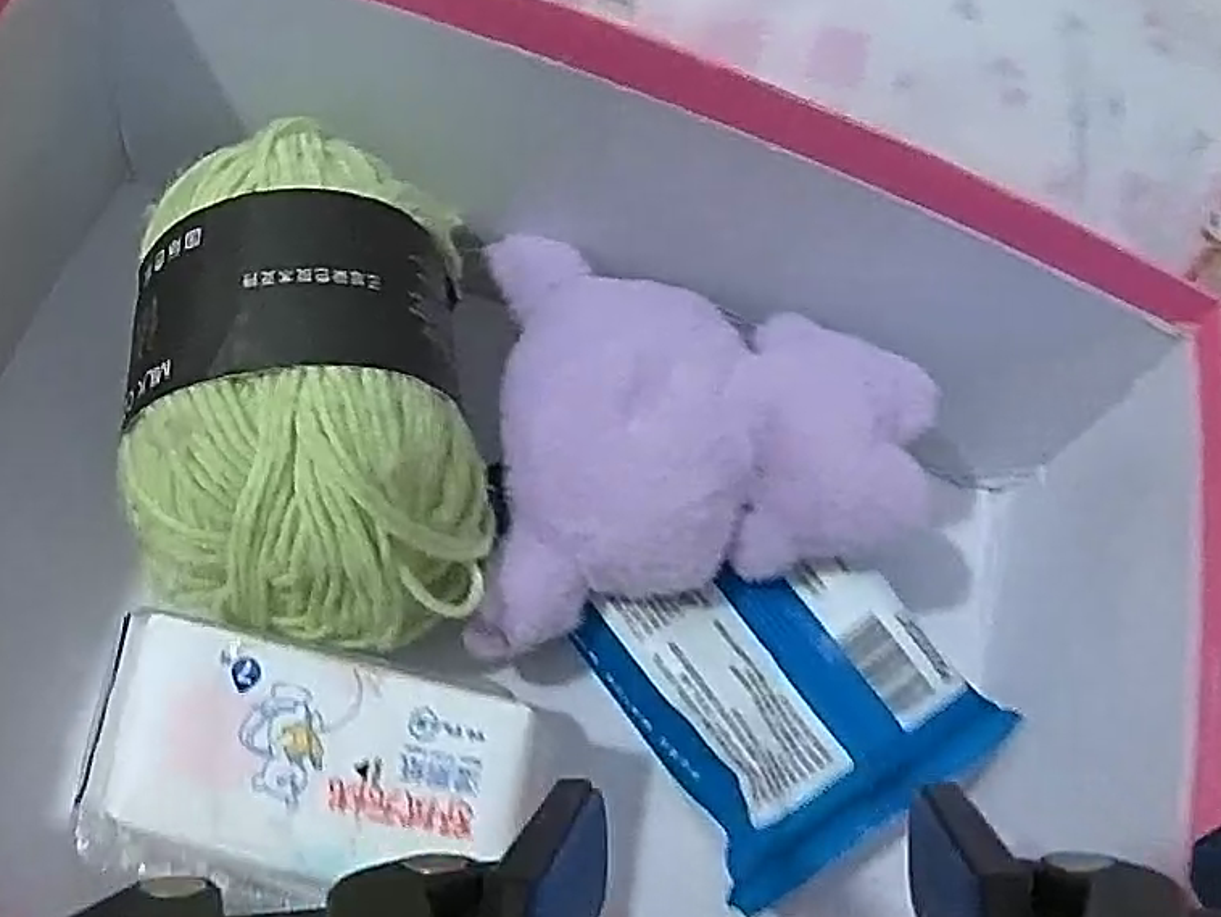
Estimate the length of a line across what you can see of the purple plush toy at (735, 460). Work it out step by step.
Physical size: about 9.6 cm
Edge pixels: (502, 447), (924, 472)
Size in the image = sqrt((924 - 502)^2 + (472 - 447)^2) = 423 px
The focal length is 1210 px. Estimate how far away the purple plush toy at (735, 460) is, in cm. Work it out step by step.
Distance = focal length * physical size / size in the image = 1210 * 9.6 / 423 = 27.5 cm
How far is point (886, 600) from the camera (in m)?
0.290
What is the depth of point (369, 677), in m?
0.220
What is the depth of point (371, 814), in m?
0.209
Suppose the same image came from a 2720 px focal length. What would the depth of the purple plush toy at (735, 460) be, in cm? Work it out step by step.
Distance = focal length * physical size / size in the image = 2720 * 9.6 / 423 = 61.7 cm
